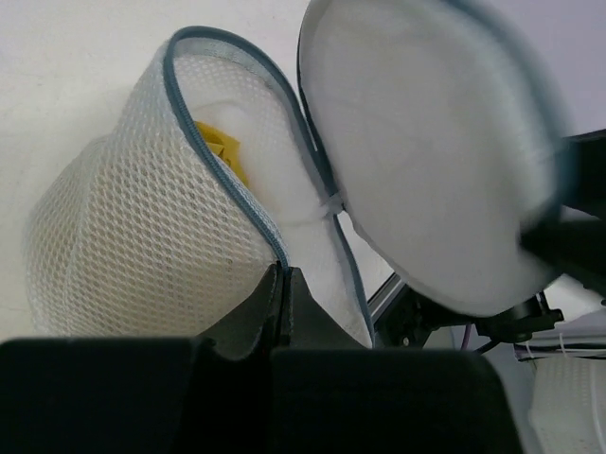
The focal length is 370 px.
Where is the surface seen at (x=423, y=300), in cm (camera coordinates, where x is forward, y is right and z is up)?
(46.7, 15.4, -9.0)

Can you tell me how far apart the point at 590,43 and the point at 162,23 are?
0.566 meters

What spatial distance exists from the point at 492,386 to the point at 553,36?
0.677 meters

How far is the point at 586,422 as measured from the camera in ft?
1.865

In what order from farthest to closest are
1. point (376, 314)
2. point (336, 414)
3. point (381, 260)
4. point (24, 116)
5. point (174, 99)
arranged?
point (381, 260), point (376, 314), point (24, 116), point (174, 99), point (336, 414)

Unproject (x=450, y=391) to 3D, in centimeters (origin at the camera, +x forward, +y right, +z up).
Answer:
(3.1, 1.3, -1.4)

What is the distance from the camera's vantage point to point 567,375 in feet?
2.095

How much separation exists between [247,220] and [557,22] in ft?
2.039

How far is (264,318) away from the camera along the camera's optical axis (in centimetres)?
9.2

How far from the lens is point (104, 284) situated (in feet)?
0.536

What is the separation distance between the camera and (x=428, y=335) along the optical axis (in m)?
0.469

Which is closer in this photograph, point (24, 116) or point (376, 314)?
point (24, 116)

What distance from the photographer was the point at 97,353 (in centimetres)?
3.3

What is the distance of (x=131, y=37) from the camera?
0.975 ft

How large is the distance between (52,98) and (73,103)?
0.48 inches

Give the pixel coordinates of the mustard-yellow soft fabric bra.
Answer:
(220,149)

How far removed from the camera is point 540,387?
26.35 inches

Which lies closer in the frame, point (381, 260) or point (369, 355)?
point (369, 355)
